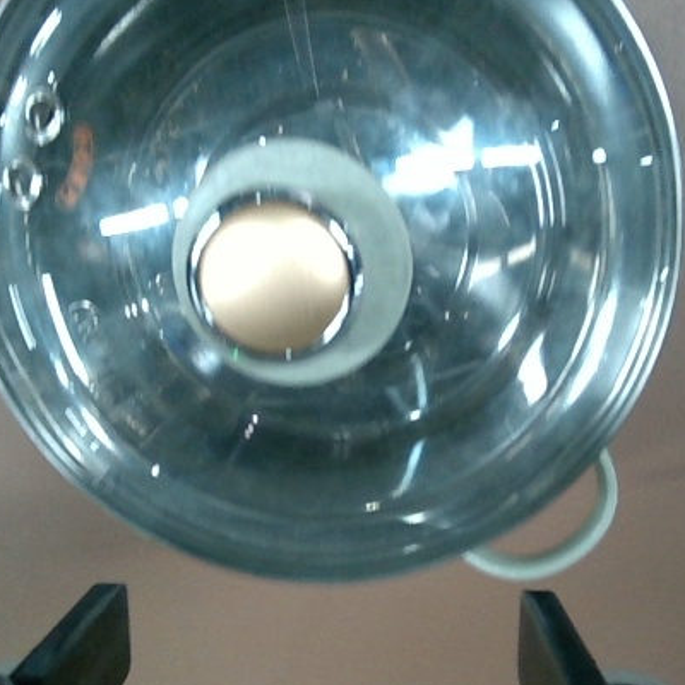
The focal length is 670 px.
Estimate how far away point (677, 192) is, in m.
0.209
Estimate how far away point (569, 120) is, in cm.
22.0
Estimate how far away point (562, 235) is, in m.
0.232
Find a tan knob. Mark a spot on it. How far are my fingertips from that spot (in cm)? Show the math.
Where the fingertips would meet: at (325, 624), depth ≈ 16.4 cm
Tan knob: at (271, 264), depth ≈ 16.3 cm
Ahead = object depth - fingertip depth = 16.3 - 16.4 = -0.1 cm
Right of the fingertips ≈ -1.3 cm
Down from the fingertips ≈ -8.9 cm
Straight-line distance = √(ahead² + right² + down²) = √((-0.1)² + (-1.3)² + (-8.9)²) = 9.0 cm
